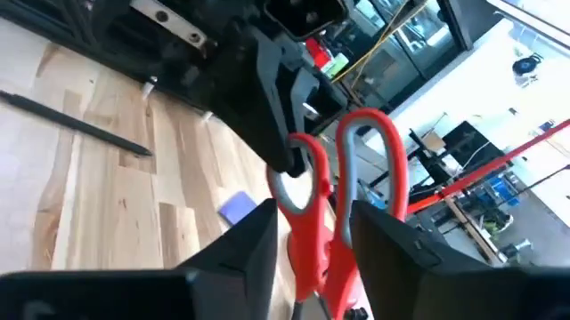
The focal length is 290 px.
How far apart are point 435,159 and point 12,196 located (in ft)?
10.943

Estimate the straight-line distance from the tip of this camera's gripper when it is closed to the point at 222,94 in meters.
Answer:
0.097

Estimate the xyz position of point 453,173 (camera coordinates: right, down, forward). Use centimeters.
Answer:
(171.7, 14.7, 303.0)

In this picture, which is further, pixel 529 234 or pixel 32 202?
pixel 529 234

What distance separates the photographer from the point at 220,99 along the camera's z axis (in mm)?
170

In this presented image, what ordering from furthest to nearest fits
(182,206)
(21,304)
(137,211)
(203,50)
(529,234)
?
(529,234) → (182,206) → (137,211) → (203,50) → (21,304)

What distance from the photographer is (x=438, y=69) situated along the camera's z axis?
15.788 ft

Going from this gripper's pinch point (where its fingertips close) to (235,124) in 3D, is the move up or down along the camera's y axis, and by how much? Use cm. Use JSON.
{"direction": "up", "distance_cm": 3.9}

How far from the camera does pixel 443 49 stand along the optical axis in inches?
187.28

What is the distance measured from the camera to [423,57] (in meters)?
4.837

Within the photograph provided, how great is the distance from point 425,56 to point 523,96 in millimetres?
1570

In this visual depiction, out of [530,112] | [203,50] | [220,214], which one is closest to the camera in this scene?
[203,50]

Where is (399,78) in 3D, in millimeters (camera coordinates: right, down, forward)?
(1899, -1420, 5035)

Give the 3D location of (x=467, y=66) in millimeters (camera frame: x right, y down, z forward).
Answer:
(2845, -1513, 4626)

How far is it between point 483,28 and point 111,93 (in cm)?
555.4

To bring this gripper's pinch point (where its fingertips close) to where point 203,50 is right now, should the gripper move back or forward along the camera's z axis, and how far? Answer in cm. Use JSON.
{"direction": "forward", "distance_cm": 5.4}

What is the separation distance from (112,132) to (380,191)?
3.892m

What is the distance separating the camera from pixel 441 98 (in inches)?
191.38

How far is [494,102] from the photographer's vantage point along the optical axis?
15.041 ft

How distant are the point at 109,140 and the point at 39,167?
0.256 feet

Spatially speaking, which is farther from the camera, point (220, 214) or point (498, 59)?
point (498, 59)

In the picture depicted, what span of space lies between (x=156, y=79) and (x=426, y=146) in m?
3.317

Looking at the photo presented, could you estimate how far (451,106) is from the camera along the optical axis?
483.3 centimetres

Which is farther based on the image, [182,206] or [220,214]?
[220,214]

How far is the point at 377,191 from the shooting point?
3.859 meters

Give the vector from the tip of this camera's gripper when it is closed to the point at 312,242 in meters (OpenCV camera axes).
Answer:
(0.000, 0.023, 0.035)

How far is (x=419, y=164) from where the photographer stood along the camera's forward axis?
3.644 m
